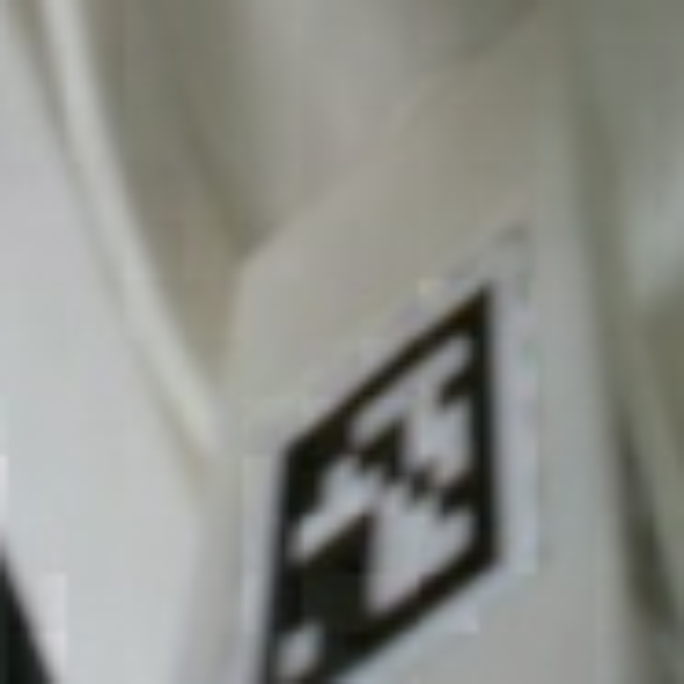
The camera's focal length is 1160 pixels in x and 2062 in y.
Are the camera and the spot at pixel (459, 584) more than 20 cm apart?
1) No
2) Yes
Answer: 1
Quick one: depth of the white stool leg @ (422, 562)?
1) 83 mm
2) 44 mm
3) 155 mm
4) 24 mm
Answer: 1
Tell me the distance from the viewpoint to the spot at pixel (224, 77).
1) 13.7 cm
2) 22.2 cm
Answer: 1
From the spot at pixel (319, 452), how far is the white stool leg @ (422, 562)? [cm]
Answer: 1.8 cm
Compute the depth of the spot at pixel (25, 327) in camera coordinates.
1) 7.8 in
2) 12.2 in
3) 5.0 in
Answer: 3
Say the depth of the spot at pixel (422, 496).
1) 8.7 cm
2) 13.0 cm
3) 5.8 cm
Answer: 1
